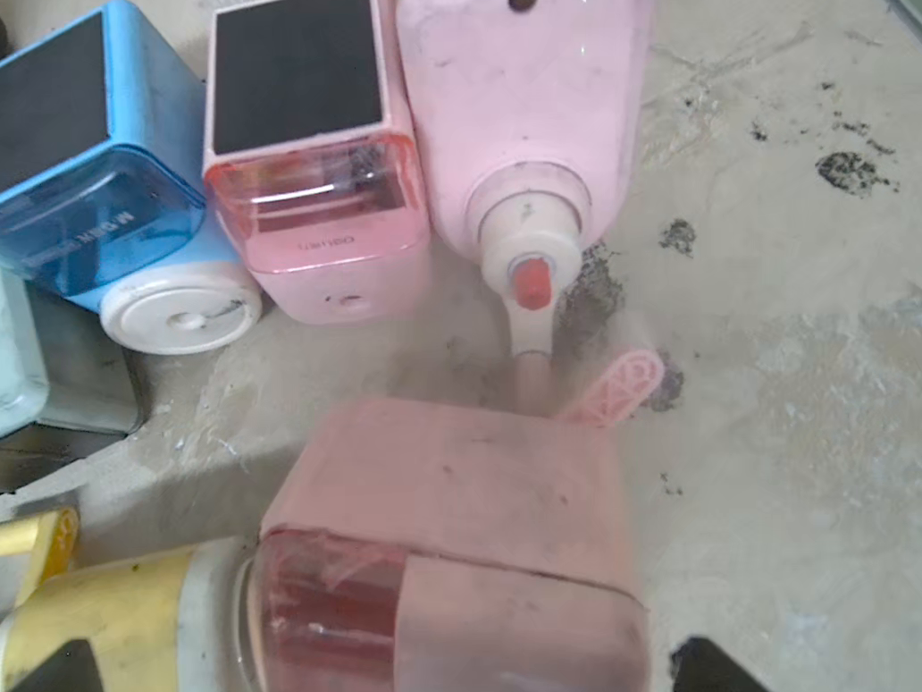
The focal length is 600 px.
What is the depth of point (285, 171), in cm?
14.5
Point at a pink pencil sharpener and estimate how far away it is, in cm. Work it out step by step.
Position in the image: (311, 169)
Edges: (204, 176), (414, 140)
Size in pixels = √((414 - 204)² + (176 - 140)²) = 213 px
Physical size ≈ 5.2 cm
Depth = focal length · physical size / size in pixels = 600 · 5.2 / 213 = 14.6 cm
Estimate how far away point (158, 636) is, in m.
0.145
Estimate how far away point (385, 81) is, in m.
0.145
